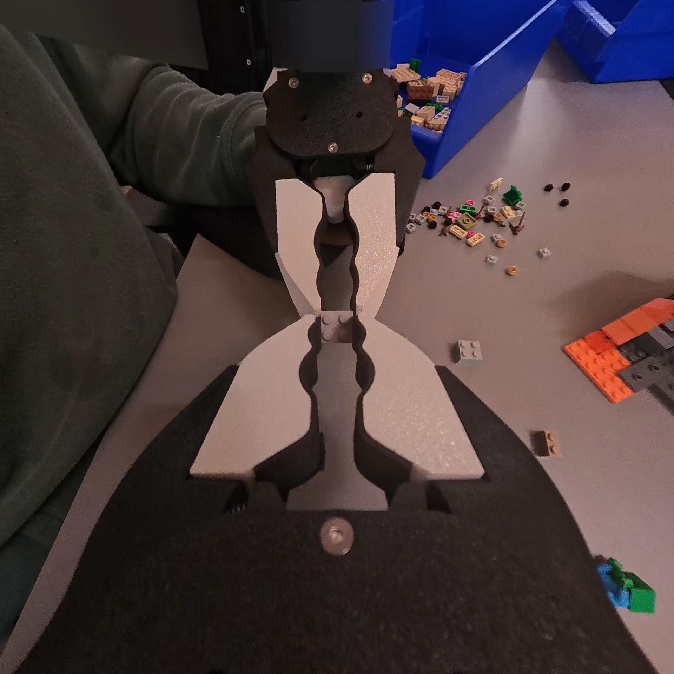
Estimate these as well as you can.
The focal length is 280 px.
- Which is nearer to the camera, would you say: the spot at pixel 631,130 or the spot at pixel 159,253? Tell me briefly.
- The spot at pixel 159,253 is nearer.
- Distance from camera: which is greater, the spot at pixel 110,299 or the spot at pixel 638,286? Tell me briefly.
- The spot at pixel 638,286 is further away.
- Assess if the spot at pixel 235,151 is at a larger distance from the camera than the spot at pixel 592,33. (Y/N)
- N
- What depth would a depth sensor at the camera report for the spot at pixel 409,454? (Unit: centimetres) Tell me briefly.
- 6.7 centimetres, roughly.
